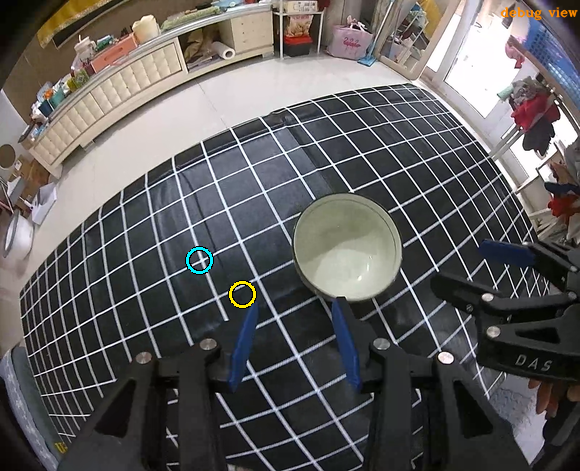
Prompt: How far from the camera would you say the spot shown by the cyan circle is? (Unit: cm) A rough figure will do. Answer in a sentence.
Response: The distance between the camera and the spot shown by the cyan circle comes out to 24cm.

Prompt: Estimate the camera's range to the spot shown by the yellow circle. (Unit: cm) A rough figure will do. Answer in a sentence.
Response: In camera coordinates, the spot shown by the yellow circle has a depth of 23cm.

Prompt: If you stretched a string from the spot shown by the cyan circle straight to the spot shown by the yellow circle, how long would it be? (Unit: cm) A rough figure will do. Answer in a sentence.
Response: The direct distance between the spot shown by the cyan circle and the spot shown by the yellow circle works out to 6cm.

